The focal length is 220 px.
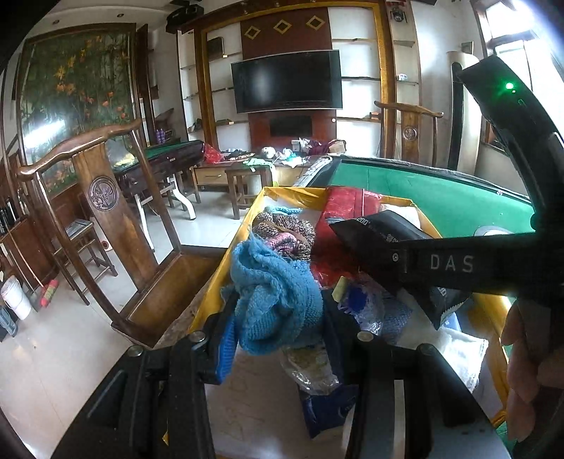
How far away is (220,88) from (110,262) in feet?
7.787

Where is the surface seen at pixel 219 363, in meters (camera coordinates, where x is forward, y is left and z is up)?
(0.067, 0.021, -0.044)

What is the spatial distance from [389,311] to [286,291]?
0.074m

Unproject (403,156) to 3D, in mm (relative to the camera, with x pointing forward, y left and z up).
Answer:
(1121, -766, 513)

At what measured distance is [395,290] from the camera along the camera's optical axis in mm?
110

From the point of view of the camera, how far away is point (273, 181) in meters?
1.835

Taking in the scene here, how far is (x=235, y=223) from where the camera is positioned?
1.897 metres

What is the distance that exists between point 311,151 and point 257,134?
2.478 feet

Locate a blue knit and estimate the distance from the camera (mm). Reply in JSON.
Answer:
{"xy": [278, 293], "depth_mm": 89}

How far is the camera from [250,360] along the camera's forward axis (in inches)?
5.46

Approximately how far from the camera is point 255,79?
1.975 metres

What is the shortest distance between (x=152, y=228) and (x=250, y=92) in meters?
1.865

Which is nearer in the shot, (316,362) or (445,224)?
(316,362)

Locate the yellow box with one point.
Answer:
(226, 268)

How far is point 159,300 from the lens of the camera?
1.795ft

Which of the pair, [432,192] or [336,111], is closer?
[432,192]

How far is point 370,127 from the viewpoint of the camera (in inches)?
78.95

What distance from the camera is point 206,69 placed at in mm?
2074

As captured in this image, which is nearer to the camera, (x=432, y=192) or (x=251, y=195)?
(x=432, y=192)
